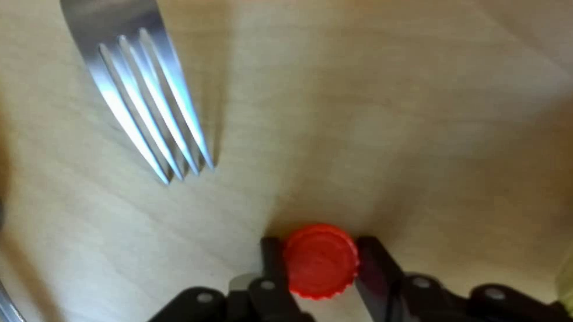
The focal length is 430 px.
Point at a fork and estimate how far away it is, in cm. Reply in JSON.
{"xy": [118, 31], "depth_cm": 13.0}
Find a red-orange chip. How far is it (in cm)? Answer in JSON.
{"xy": [321, 254], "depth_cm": 16.7}
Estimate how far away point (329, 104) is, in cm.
15.3
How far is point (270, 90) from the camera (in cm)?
15.2
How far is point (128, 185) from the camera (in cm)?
16.6
